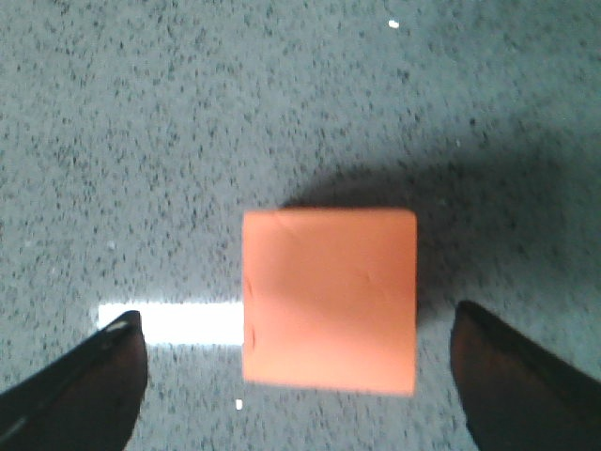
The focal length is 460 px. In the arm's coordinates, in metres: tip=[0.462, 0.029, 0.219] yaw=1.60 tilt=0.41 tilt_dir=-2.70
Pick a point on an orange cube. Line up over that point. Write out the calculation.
Orange cube: at (329, 276)
Going straight down, the gripper lands at: (331, 307)
Offset right in the image ≈ -0.001 m
Offset up in the image ≈ 0.010 m
Image right, in the arm's axes = (cos(yaw), sin(yaw)) = (cos(1.60), sin(1.60)) = (-0.029, 1.000)
Image up, in the arm's axes = (-sin(yaw), cos(yaw)) = (-1.000, -0.029)
Move = offset right * image right + offset up * image up = -0.001 * (-0.029, 1.000) + 0.010 * (-1.000, -0.029) = (-0.010, -0.001) m
New position = tip + move = (0.462, 0.029) + (-0.010, -0.001) = (0.452, 0.028) m
Distance to move = sqrt((-0.010)^2 + (-0.001)^2) = 0.010 m
Lined up before the move (within 0.02 m)? 0.010 < 0.02, so yes
